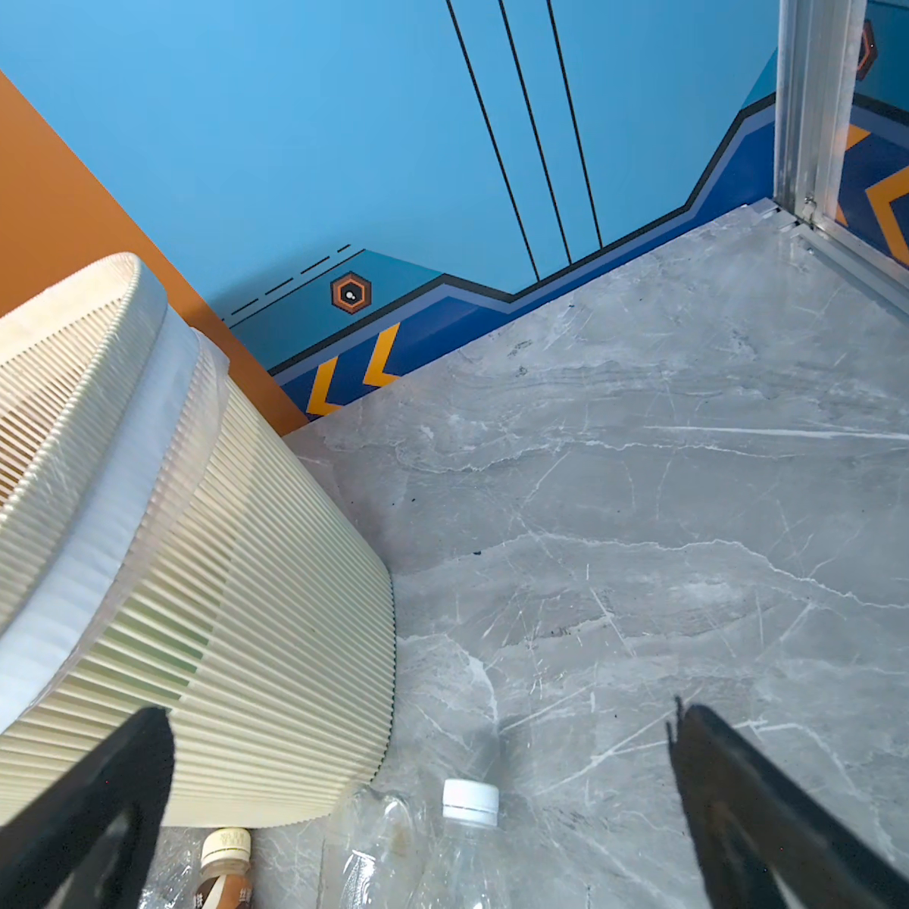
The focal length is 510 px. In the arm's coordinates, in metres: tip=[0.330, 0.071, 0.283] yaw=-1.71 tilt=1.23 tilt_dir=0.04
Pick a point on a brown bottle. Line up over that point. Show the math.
Brown bottle: pixel (223, 847)
Spot straight below the gripper: (637, 852)
Error right in the image ≈ -0.268 m
Error up in the image ≈ 0.011 m
Image right, in the arm's axes = (cos(yaw), sin(yaw)) = (cos(-1.71), sin(-1.71)) = (-0.139, -0.990)
Image up, in the arm's axes = (-sin(yaw), cos(yaw)) = (0.990, -0.139)
Move = error right * image right + error up * image up = -0.268 * (-0.139, -0.990) + 0.011 * (0.990, -0.139) = (0.048, 0.264) m
Goal = tip + move = (0.330, 0.071) + (0.048, 0.264) = (0.378, 0.335) m
Length of the move = sqrt(0.048^2 + 0.264^2) = 0.268 m
Lined up already (within 0.02 m)? 0.268 >= 0.02, so no
